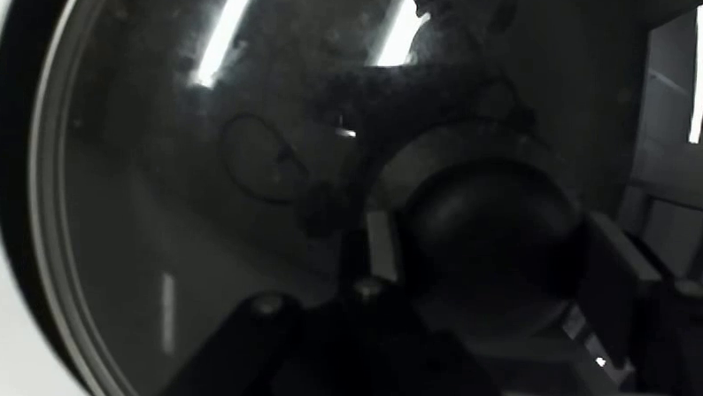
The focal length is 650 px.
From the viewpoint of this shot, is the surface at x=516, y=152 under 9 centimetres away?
No
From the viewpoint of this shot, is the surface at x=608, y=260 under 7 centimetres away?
No
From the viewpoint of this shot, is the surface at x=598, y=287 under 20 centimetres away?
Yes
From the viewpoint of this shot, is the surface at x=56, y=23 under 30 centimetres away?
Yes
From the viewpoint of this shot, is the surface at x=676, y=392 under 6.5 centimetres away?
No
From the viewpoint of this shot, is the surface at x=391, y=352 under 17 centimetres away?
Yes
